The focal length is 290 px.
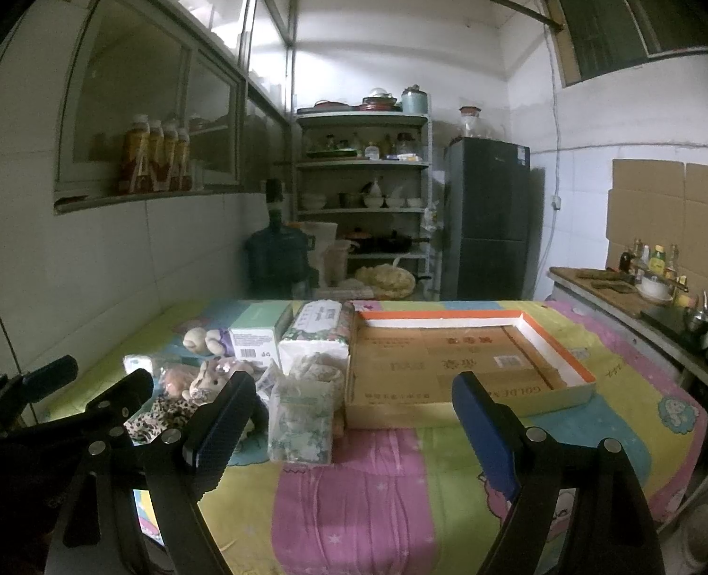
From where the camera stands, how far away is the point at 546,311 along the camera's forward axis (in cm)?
53.2

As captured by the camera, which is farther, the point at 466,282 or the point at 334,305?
the point at 466,282

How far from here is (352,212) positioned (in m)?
2.076

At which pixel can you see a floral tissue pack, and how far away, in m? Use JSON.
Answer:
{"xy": [303, 419], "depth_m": 0.218}

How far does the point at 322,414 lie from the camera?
22.4 centimetres

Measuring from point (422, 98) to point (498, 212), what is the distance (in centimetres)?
100.6

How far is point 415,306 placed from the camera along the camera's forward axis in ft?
1.916

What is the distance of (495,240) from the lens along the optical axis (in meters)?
1.923

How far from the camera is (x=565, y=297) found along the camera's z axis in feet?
3.451

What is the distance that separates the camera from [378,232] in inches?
90.80

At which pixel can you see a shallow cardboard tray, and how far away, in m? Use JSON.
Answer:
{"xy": [456, 365], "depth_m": 0.355}

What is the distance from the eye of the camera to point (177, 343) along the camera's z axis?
0.424 m

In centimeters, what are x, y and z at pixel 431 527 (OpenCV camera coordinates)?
(5.6, 17.2, 15.2)

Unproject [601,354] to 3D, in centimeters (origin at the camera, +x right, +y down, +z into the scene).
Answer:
(40.2, 10.4, 33.6)

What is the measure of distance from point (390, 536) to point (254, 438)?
15.7 centimetres

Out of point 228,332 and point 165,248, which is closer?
point 228,332

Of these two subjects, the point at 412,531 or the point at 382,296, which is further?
the point at 382,296

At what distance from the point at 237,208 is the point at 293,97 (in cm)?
166.1

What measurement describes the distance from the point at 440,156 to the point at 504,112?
84.7cm
